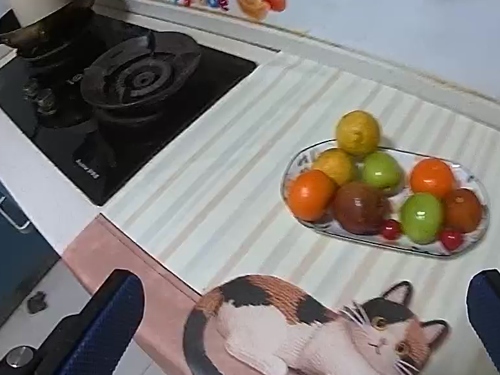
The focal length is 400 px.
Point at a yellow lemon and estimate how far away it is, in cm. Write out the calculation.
Pixel: (356, 130)
Edge pixels: (339, 120), (377, 146)
Span in pixels = √((377 - 339)² + (146 - 120)²) = 46 px
Real span ≈ 6.1 cm
Depth = focal length · real span / span in pixels = 400 · 6.1 / 46 = 53.0 cm
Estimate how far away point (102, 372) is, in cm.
8.0
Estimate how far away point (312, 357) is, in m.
0.402
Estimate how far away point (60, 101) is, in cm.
73.5
